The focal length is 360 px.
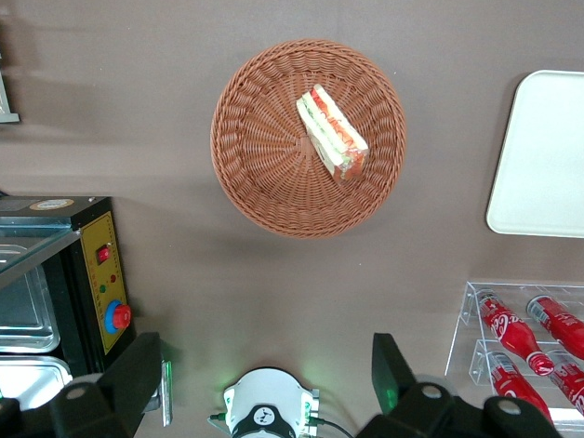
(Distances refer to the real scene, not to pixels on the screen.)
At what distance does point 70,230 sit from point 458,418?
0.559 m

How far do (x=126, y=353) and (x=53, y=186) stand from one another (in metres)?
0.624

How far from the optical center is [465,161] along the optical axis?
596mm

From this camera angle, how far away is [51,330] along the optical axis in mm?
594

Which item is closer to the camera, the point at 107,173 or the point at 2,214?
the point at 2,214

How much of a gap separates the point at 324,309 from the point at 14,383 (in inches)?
22.03

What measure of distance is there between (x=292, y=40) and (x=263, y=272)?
0.391m

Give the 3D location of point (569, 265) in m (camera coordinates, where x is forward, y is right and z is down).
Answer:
(0.651, 0.510, 0.086)

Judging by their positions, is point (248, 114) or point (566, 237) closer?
point (248, 114)

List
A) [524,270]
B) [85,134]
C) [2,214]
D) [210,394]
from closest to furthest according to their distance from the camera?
[2,214], [85,134], [524,270], [210,394]

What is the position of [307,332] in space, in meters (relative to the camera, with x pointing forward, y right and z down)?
(0.716, 0.031, 0.226)

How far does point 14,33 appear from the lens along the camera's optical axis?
554 millimetres

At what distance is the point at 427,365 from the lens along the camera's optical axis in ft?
2.408

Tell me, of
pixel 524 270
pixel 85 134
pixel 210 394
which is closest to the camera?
pixel 85 134

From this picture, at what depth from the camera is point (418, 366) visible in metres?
0.735

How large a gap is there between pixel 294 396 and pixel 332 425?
143 millimetres

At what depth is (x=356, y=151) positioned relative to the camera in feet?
1.531

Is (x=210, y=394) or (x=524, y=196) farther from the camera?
(x=210, y=394)

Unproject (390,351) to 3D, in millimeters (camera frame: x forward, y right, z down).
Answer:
(128, 35, 47)

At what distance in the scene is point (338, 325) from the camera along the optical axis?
709mm

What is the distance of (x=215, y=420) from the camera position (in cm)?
78.3

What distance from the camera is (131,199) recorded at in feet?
2.082

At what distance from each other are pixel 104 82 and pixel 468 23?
56.3 cm
